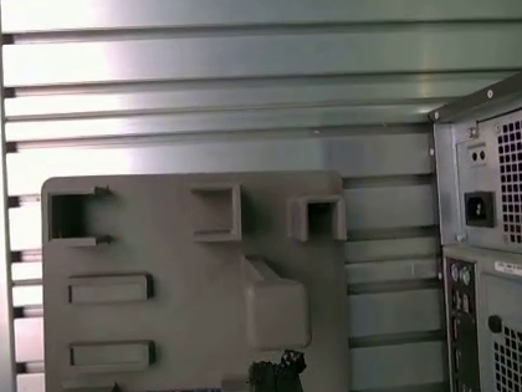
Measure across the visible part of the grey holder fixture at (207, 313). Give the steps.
Actual size ≈ 21.8 cm
Endpoints: (44, 319), (348, 308)
Size in the image = √((348 - 44)² + (319 - 308)²) = 304 px
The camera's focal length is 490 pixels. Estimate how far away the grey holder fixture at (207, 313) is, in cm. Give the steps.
Depth = focal length · actual size / size in the image = 490 · 21.8 / 304 = 35.1 cm
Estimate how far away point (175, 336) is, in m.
0.350
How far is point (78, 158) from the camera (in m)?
0.356
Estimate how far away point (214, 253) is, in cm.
35.3
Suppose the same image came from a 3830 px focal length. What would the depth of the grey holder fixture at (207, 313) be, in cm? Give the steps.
Depth = focal length · actual size / size in the image = 3830 · 21.8 / 304 = 274.7 cm
